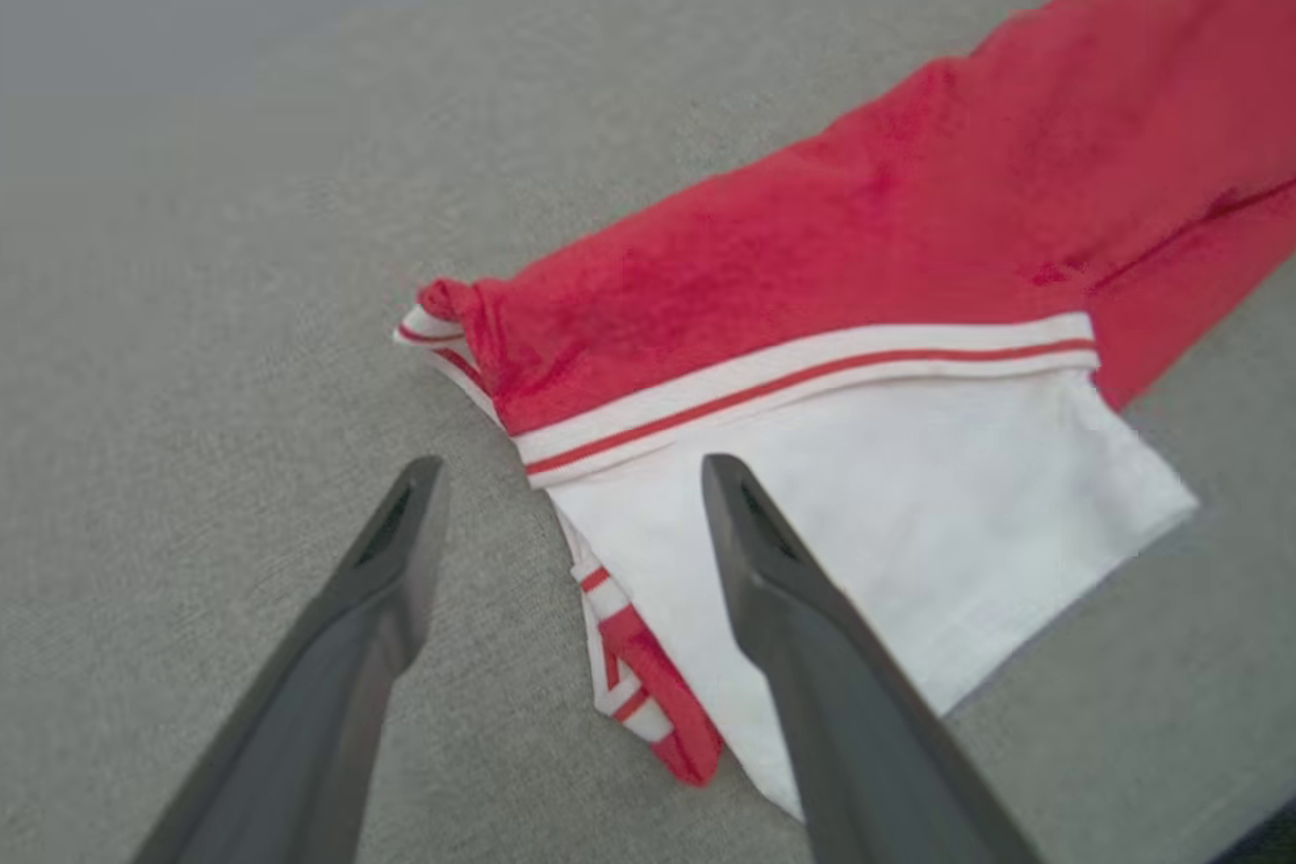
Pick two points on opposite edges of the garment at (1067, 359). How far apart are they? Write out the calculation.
Actual size: about 15.3 cm
Edges: (888, 93), (1175, 519)
Size in pixels = sqrt((1175 - 888)^2 + (519 - 93)^2) = 514 px
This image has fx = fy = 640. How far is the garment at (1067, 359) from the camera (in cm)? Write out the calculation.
Distance = focal length * actual size / size in pixels = 640 * 15.3 / 514 = 19.1 cm
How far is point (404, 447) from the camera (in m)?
0.195
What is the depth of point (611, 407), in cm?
18.5
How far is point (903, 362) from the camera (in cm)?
18.6
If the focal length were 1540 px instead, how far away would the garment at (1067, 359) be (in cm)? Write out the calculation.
Distance = focal length * actual size / size in pixels = 1540 * 15.3 / 514 = 45.8 cm
